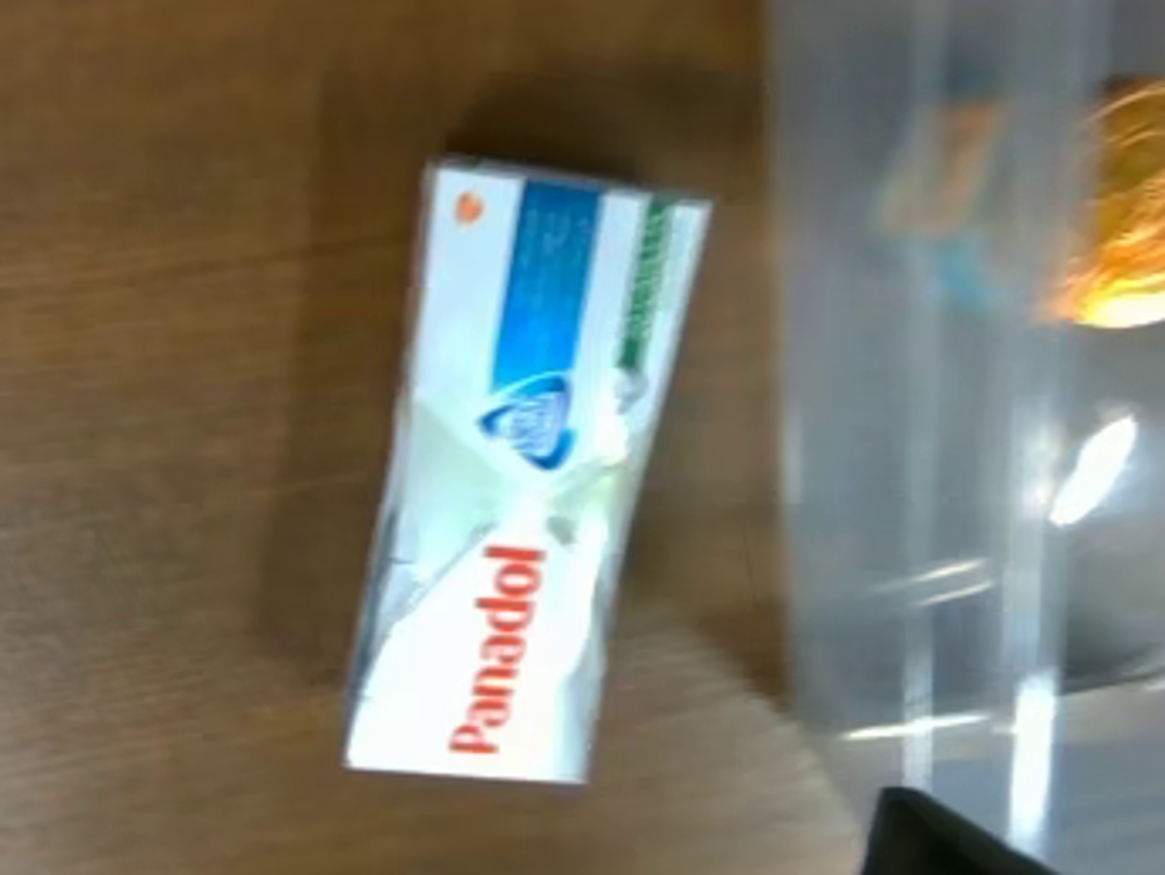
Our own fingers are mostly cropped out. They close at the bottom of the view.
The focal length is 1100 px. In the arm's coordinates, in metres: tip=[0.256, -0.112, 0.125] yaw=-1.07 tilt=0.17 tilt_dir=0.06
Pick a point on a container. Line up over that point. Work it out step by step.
Container: at (1143, 528)
Going straight down, the gripper lands at: (368, 425)
Error right in the picture ≈ 0.181 m
Error up in the picture ≈ -0.026 m
Picture right, in the arm's axes = (cos(yaw), sin(yaw)) = (cos(-1.07), sin(-1.07)) = (0.480, -0.877)
Picture up, in the arm's axes = (-sin(yaw), cos(yaw)) = (0.877, 0.480)
Move = error right × picture right + error up × picture up = 0.181 × (0.480, -0.877) + (-0.026) × (0.877, 0.480) = (0.064, -0.171) m
Goal = tip + move = (0.256, -0.112) + (0.064, -0.171) = (0.320, -0.283) m
Distance to move = √(0.064² + (-0.171)²) = 0.183 m
Lined up already (within 0.02 m)? 0.183 ≥ 0.02, so no
